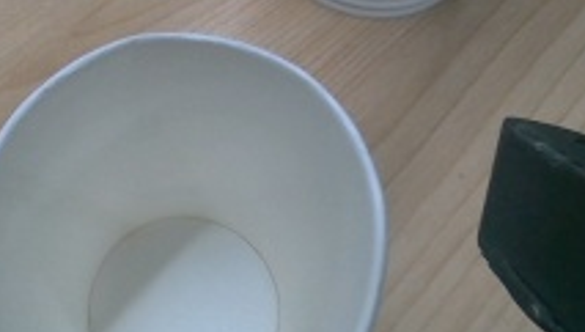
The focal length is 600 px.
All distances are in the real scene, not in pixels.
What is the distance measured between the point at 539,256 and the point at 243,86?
0.198ft

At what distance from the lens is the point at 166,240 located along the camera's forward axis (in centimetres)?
17.6

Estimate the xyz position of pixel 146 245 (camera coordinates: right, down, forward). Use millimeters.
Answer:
(-44, 24, 175)

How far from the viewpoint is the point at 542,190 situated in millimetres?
90

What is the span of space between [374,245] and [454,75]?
12.8 cm

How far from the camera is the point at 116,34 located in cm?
20.4

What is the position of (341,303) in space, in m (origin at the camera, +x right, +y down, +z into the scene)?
(0.007, 0.021, 0.096)

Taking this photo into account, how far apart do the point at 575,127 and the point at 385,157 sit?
6.2 cm

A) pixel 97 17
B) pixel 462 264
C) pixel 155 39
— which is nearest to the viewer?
pixel 155 39

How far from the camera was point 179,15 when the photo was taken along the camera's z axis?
0.21 meters

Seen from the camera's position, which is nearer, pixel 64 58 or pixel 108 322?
pixel 108 322

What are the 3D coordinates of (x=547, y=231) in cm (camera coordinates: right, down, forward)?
(3.4, 0.9, 8.9)

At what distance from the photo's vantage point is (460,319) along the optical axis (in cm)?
17.8

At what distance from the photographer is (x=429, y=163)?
0.20 metres

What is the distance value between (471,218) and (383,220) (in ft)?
0.33

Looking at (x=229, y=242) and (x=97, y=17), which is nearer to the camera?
(x=229, y=242)

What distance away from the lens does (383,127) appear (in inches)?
7.89

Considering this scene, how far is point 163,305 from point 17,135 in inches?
3.20

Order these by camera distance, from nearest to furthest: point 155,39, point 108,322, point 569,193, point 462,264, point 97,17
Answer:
point 569,193 → point 155,39 → point 108,322 → point 462,264 → point 97,17

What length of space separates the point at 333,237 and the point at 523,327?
95mm

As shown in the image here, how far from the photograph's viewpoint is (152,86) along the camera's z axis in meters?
0.12

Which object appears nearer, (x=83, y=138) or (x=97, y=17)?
(x=83, y=138)

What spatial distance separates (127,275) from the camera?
0.560ft
